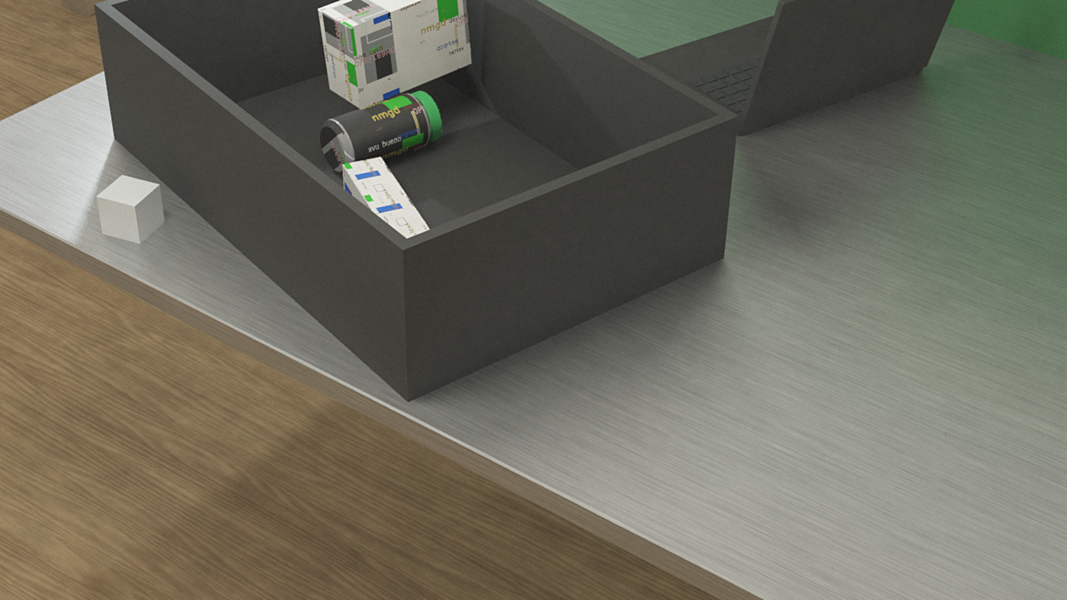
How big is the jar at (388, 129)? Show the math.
Real size: about 13.8 cm
Endpoints: (323, 151), (439, 112)
Size in the image = sqrt((439 - 323)^2 + (151 - 112)^2) = 122 px
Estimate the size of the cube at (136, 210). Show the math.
Real size: about 7.0 cm
Endpoints: (98, 201), (163, 217)
Size in the image = sqrt((163 - 98)^2 + (217 - 201)^2) = 67 px
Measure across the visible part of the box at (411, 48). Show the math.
Real size: about 16.9 cm
Endpoints: (325, 56), (470, 43)
Size in the image = sqrt((470 - 325)^2 + (56 - 43)^2) = 146 px
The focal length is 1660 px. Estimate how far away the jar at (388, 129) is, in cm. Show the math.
Distance = focal length * real size / size in the image = 1660 * 13.8 / 122 = 187.8 cm
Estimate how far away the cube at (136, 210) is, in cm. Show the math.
Distance = focal length * real size / size in the image = 1660 * 7.0 / 67 = 173.4 cm
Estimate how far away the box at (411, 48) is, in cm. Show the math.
Distance = focal length * real size / size in the image = 1660 * 16.9 / 146 = 192.2 cm
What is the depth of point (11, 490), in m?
2.50
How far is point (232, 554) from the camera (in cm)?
240.3
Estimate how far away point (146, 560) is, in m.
2.39
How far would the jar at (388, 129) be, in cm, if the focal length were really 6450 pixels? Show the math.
Distance = focal length * real size / size in the image = 6450 * 13.8 / 122 = 729.6 cm
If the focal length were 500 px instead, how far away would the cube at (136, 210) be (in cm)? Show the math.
Distance = focal length * real size / size in the image = 500 * 7.0 / 67 = 52.2 cm
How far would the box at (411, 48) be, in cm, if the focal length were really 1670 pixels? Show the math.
Distance = focal length * real size / size in the image = 1670 * 16.9 / 146 = 193.3 cm
